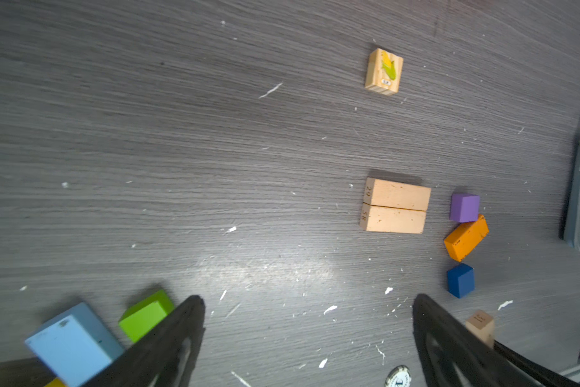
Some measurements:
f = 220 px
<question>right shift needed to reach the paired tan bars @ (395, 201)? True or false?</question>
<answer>True</answer>
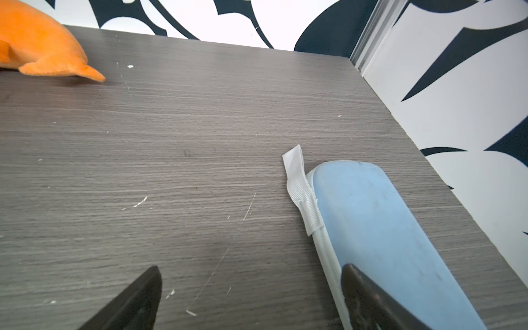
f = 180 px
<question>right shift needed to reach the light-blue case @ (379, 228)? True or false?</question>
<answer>True</answer>
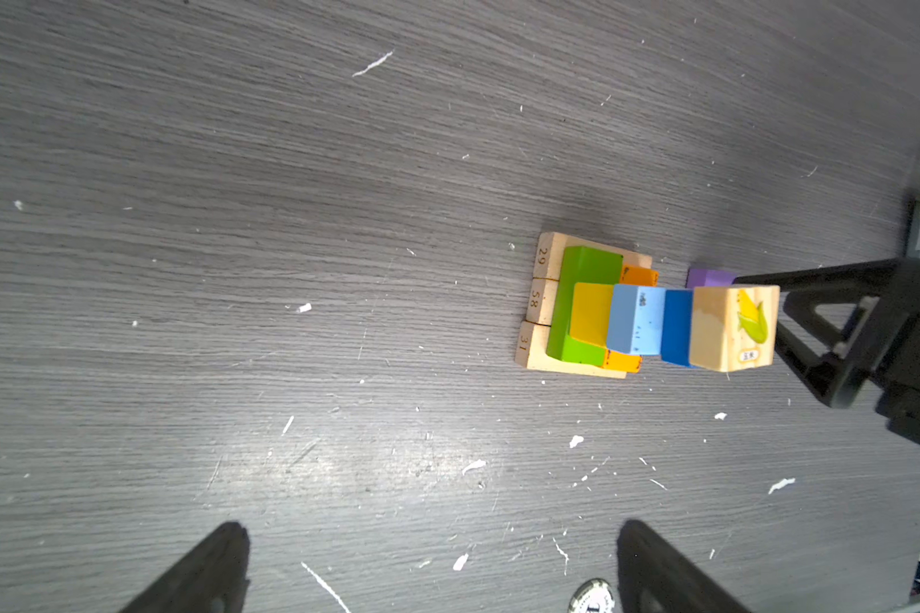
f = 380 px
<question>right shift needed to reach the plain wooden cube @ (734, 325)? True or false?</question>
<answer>True</answer>
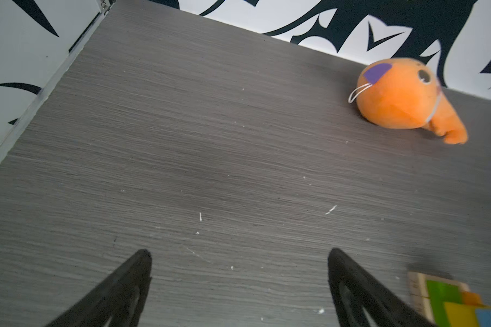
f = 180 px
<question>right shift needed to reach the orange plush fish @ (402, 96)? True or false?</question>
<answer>True</answer>
